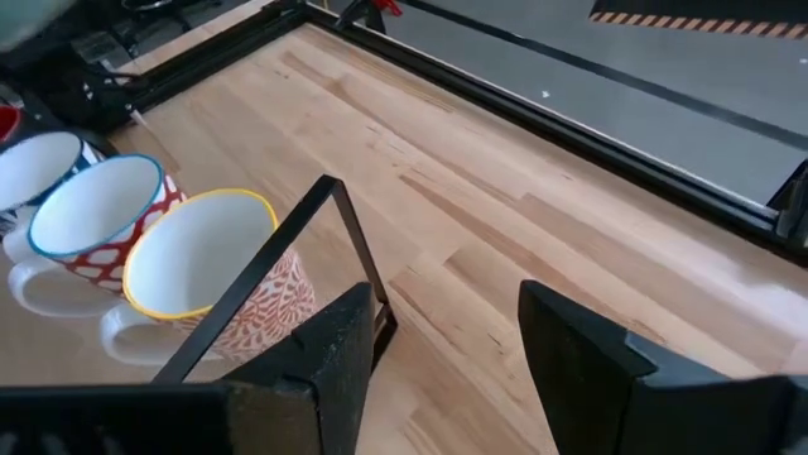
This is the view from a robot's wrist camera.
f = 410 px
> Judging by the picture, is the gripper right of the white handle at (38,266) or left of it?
right
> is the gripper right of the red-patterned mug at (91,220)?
yep
